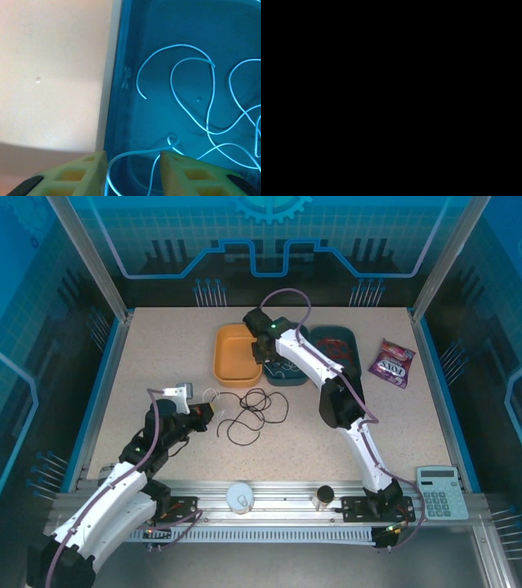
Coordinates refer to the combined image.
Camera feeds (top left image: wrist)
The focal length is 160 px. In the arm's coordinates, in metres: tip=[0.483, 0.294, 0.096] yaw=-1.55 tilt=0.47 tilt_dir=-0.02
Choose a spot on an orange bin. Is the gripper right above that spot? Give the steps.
Orange bin: at (53, 61)
Spot straight below the gripper: (131, 134)
Offset right in the picture ≈ -0.079 m
Offset up in the picture ≈ 0.076 m
Picture right, in the arm's axes = (cos(yaw), sin(yaw)) = (cos(-1.55), sin(-1.55)) = (0.021, -1.000)
Picture up, in the arm's axes = (-sin(yaw), cos(yaw)) = (1.000, 0.021)
Move = offset right × picture right + offset up × picture up = -0.079 × (0.021, -1.000) + 0.076 × (1.000, 0.021) = (0.074, 0.081) m
Goal = tip + move = (0.483, 0.294) + (0.074, 0.081) = (0.557, 0.375) m
Length of the move = √(0.074² + 0.081²) = 0.110 m
Lined up (within 0.02 m)? 0.110 ≥ 0.02, so no
